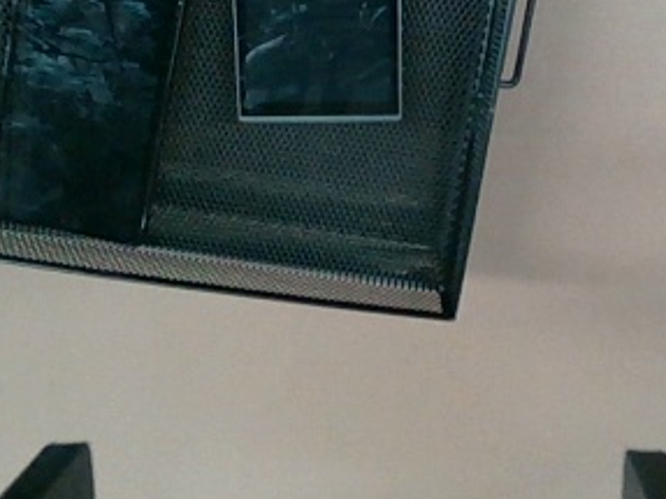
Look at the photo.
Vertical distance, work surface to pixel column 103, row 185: 137 millimetres
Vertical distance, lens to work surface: 528 millimetres
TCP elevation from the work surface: 382 millimetres
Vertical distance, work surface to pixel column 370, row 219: 40 millimetres
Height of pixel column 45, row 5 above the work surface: 136 millimetres
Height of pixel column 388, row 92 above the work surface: 142 millimetres
